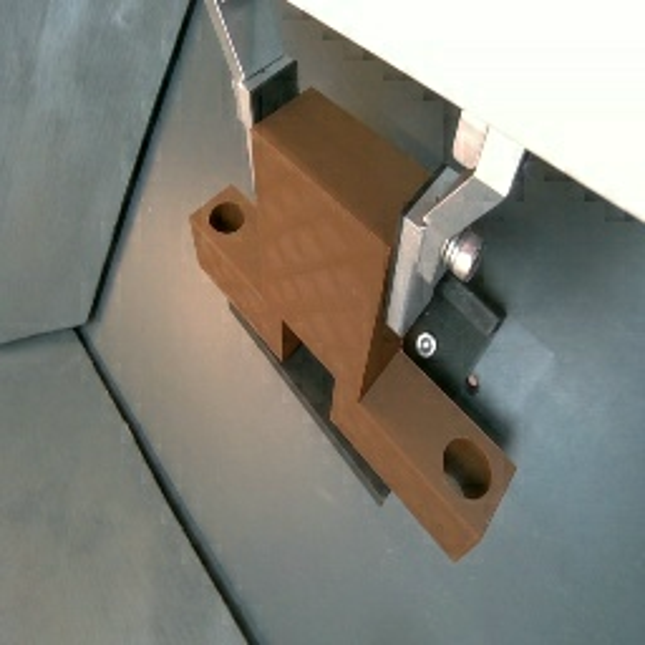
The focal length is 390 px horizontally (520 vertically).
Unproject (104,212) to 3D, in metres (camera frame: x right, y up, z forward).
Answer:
(-0.174, 0.068, 0.322)

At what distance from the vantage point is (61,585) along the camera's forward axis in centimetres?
28.0

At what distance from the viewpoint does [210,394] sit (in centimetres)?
28.9

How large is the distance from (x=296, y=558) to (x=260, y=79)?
217 mm

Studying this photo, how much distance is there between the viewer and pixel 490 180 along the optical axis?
90mm

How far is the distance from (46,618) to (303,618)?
18.1cm

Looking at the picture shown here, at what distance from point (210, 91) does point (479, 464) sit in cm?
25.0

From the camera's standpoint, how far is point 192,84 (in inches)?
11.33

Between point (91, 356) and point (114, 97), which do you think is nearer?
point (114, 97)

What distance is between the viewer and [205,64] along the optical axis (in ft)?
0.921

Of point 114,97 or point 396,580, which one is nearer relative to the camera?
point 396,580

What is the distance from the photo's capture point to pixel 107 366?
1.156 feet

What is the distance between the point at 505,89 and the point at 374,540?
20.5 cm

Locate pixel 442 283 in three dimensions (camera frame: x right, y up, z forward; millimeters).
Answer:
(51, 12, 157)

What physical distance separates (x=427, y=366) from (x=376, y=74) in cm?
12.4

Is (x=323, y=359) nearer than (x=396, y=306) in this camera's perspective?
No

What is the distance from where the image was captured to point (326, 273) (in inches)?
5.52

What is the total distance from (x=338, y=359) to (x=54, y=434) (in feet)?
0.937

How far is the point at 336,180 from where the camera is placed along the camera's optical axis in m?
0.125

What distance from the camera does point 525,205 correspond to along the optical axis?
0.606 ft

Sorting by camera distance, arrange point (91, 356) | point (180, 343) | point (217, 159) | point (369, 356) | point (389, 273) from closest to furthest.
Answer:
point (389, 273), point (369, 356), point (217, 159), point (180, 343), point (91, 356)

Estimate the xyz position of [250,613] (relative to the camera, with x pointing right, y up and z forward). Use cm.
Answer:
(-4.6, -15.6, 27.8)

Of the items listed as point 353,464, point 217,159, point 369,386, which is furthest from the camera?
point 217,159
